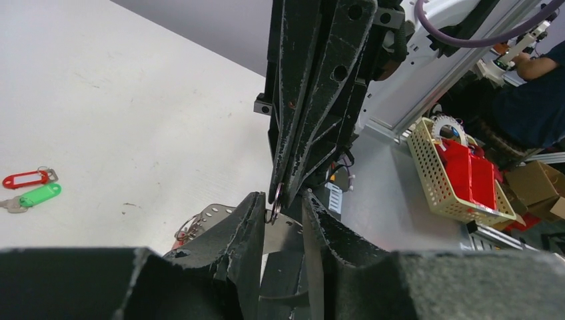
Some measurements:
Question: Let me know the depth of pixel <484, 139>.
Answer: About 1.63 m from the camera.

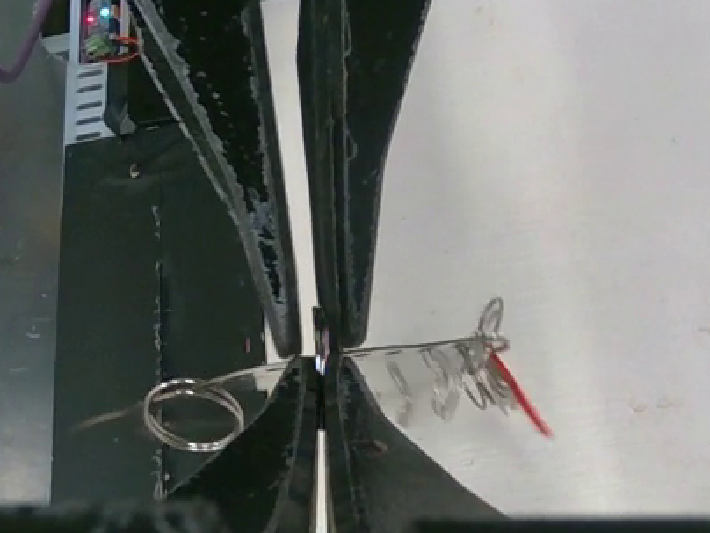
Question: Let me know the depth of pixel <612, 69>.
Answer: About 0.43 m from the camera.

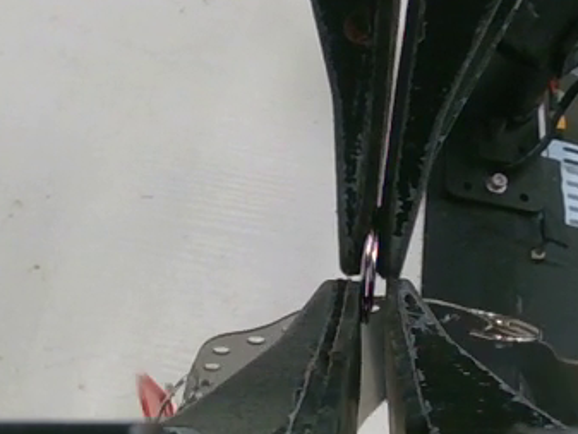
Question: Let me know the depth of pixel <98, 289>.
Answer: About 0.41 m from the camera.

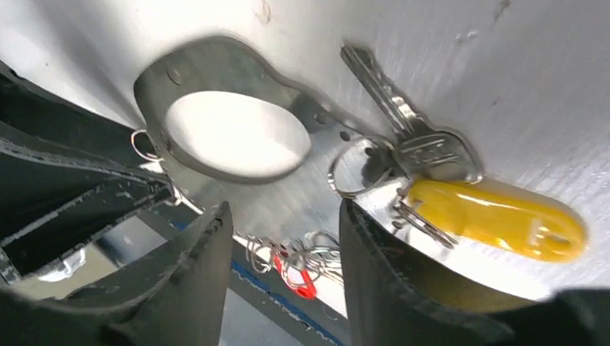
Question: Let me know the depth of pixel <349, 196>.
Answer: About 0.17 m from the camera.

